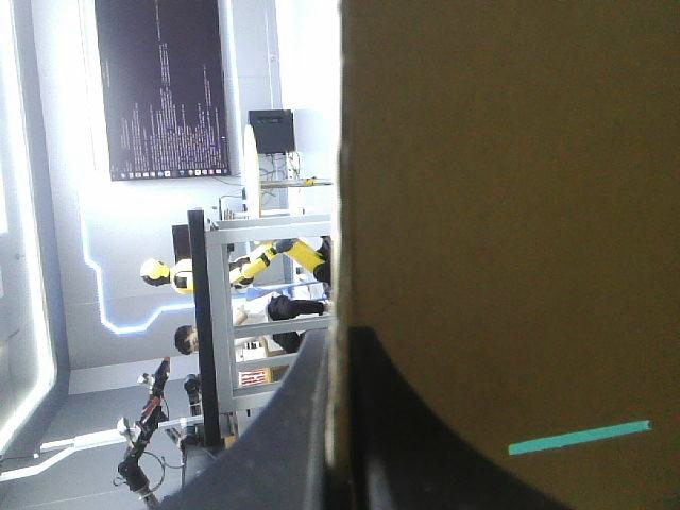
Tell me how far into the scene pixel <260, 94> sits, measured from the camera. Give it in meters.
5.285 m.
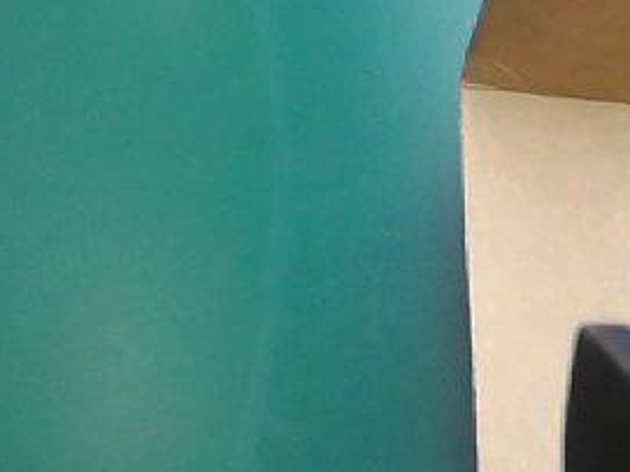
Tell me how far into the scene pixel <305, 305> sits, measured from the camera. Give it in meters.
0.414 m.
